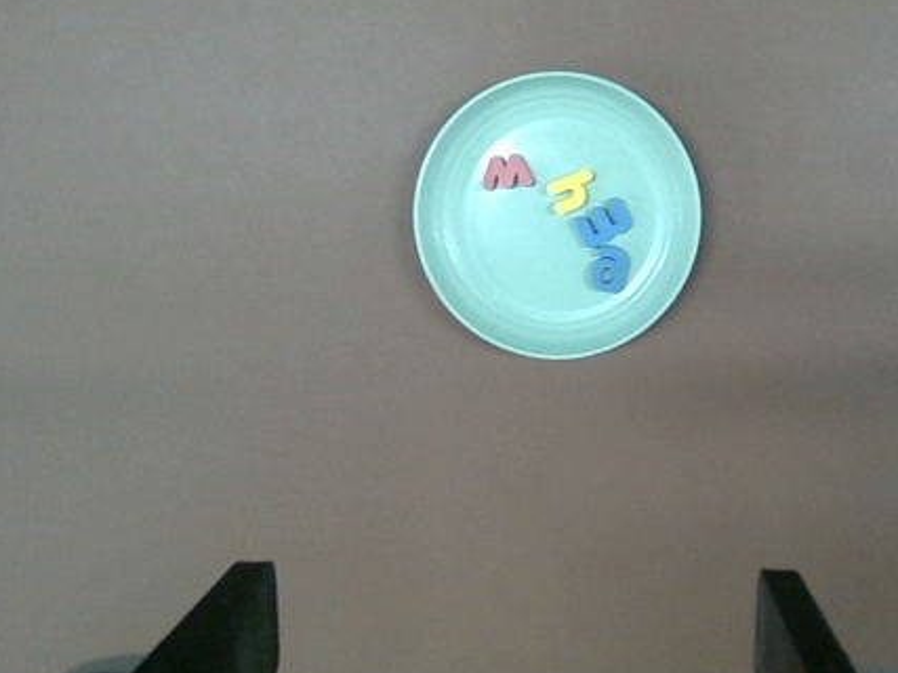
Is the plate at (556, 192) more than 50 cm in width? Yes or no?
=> no
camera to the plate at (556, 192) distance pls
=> 58 cm
